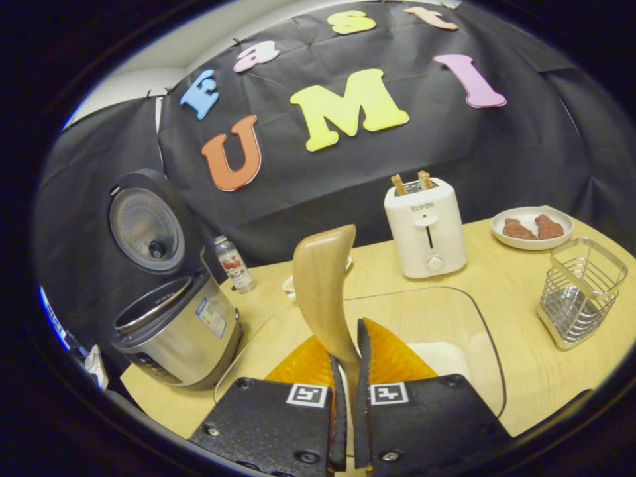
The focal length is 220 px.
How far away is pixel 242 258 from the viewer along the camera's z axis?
893 mm

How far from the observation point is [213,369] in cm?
21.6

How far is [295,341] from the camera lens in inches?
12.00

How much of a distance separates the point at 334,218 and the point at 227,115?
27.14 inches

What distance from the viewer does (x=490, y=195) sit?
516 mm

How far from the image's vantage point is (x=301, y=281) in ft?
0.300

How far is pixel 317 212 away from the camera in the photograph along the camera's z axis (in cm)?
73.2

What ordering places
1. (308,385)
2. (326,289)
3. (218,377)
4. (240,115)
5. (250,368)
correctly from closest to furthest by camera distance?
1. (308,385)
2. (326,289)
3. (218,377)
4. (250,368)
5. (240,115)

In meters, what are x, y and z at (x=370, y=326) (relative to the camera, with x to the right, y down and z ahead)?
(0.033, 0.065, 0.123)

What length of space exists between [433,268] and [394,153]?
44.8 centimetres

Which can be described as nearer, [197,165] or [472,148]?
[472,148]

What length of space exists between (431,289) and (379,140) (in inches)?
20.73

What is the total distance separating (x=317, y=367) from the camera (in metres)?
0.085

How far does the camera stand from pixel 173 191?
294 mm

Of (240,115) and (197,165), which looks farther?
(197,165)

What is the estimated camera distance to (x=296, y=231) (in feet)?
2.552

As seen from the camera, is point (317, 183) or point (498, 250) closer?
point (498, 250)

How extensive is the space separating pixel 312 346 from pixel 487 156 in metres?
0.752

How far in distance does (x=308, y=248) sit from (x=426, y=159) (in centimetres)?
64.1

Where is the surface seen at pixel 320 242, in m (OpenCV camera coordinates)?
(0.001, 0.002, 0.087)

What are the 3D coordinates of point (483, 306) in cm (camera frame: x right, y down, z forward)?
(23.5, 11.2, 22.5)

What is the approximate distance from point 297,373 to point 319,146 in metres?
0.715

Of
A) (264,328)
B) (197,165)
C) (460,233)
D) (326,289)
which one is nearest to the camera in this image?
(326,289)
